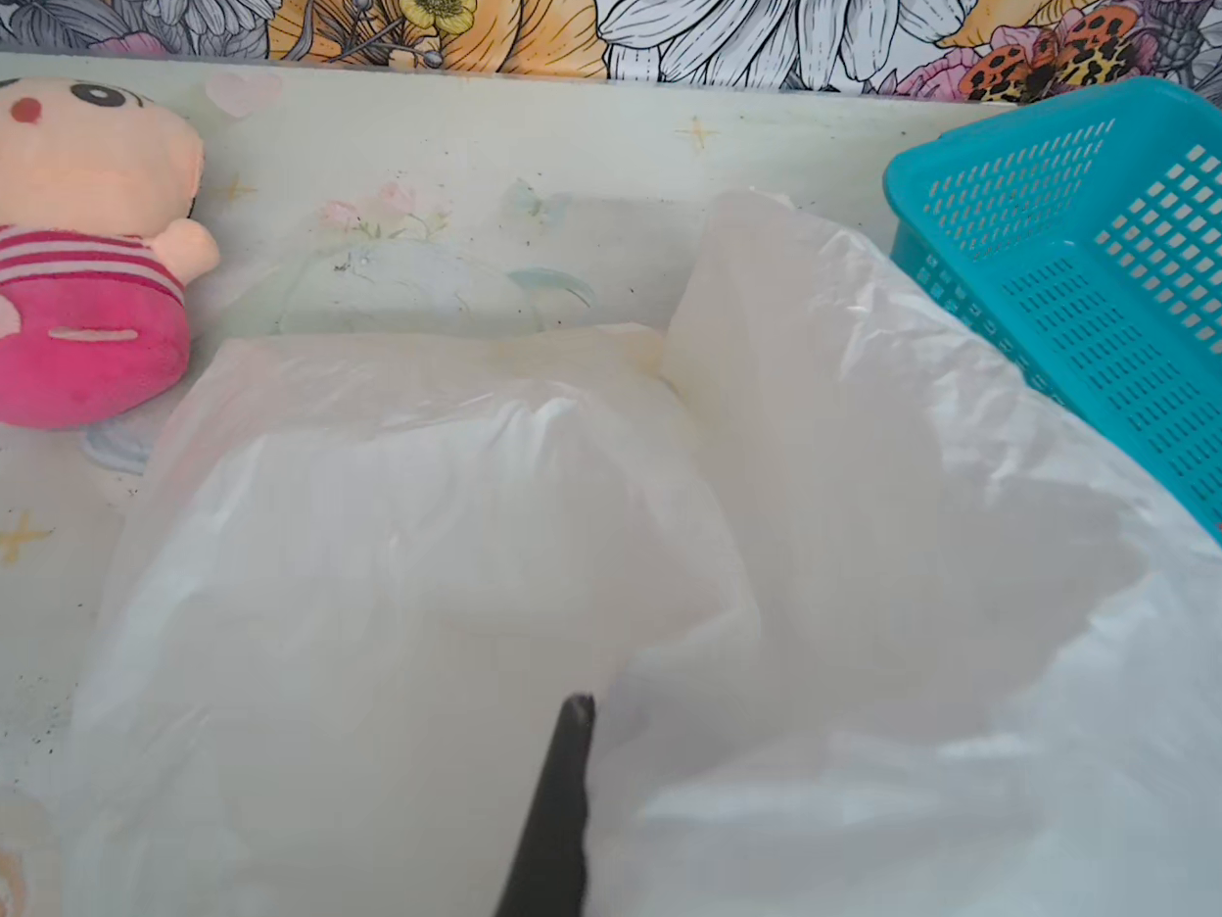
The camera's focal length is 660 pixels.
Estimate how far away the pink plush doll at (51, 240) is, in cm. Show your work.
Real size ≈ 16.3 cm
Edge pixels: (34, 428), (67, 79)
Size in the image = √((67 - 34)² + (428 - 79)²) = 351 px
Distance from the camera = focal length · real size / size in the image = 660 · 16.3 / 351 = 30.6 cm
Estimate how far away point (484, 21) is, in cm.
51.1
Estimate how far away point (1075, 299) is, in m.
0.470
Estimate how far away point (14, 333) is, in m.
0.279
